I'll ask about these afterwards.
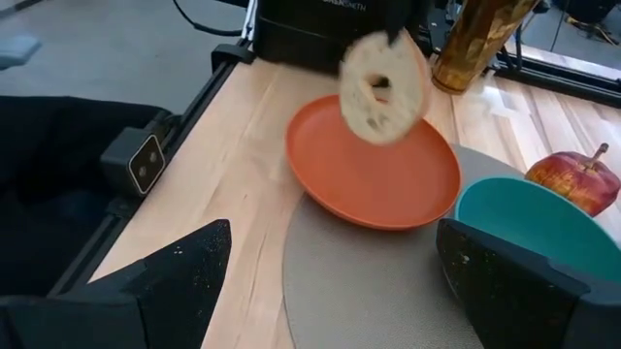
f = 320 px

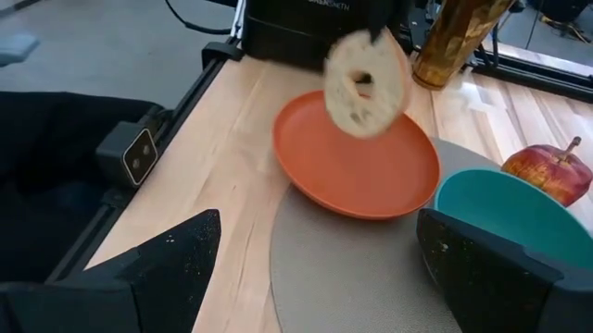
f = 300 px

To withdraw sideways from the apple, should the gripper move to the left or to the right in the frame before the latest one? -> left
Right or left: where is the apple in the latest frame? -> right
